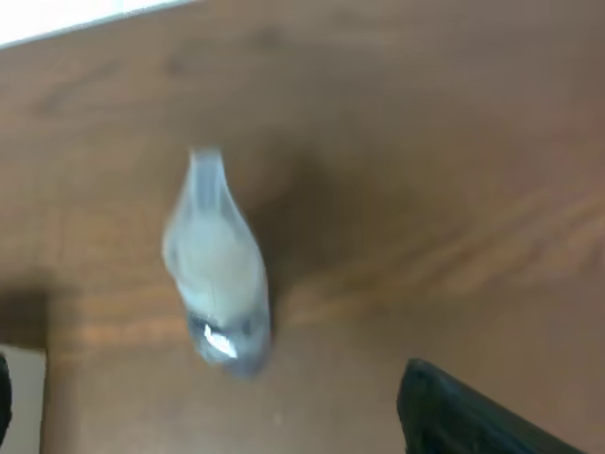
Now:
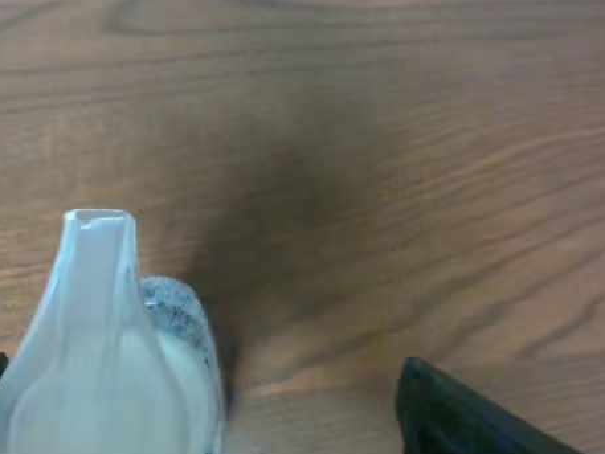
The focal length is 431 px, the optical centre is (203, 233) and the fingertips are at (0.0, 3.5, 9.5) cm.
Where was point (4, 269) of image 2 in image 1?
[109, 244]
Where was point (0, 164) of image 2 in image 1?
[100, 170]
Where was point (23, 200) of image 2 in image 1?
[119, 195]
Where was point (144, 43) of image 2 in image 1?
[196, 77]
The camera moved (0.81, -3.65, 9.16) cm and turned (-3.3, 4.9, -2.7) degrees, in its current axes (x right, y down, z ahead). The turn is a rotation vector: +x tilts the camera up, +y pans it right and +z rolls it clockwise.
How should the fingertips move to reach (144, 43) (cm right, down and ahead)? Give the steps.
In image 1: (196, 77)
Lens distortion: small
Without the rotation = (196, 77) rotated by (3.3, -4.9, 2.7) degrees = (167, 46)
Parallax in x = 167 - 144 = 23 px
Pixels from centre = 167 - 203 = -36 px
Depth = (focal length * move right - pixels from centre * move ahead) / parallax = (431 * 0.81 - (-36) * 9.16) / 23 = (349.11 - (-329.76)) / 23 = 678.87 / 23 = 29.5 cm
Right of the camera = (x - centre x) * depth / focal length = (144 - 203) * 29.5 / 431 = -4.0 cm
Down from the camera = (y - centre y) * depth / focal length = (43 - 233) * 29.5 / 431 = -13.0 cm
Offset = (right, down, depth) - fingertips = (-4.0, -13.0, 29.5) - (0.0, 3.5, 9.5) = (-4.0, -16.5, 20.0) cm
Between the fingers? no
